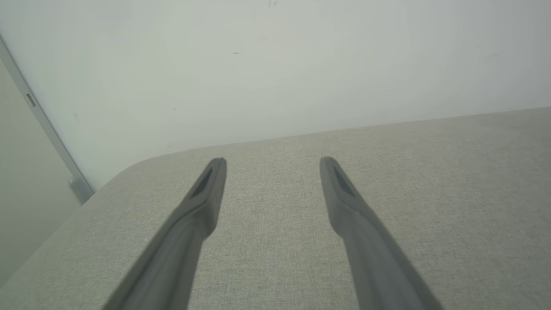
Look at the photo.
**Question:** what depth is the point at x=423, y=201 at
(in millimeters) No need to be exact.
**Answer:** 261

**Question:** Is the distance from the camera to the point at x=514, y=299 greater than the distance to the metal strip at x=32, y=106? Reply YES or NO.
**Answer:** NO

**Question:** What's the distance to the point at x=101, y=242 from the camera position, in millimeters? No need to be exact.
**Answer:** 308

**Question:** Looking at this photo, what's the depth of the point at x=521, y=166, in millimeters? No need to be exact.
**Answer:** 278

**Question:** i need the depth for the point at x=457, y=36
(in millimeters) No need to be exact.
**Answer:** 539

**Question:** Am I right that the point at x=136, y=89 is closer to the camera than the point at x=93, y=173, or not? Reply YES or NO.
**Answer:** YES

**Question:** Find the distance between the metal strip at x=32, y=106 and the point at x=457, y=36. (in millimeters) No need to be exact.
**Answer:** 1167

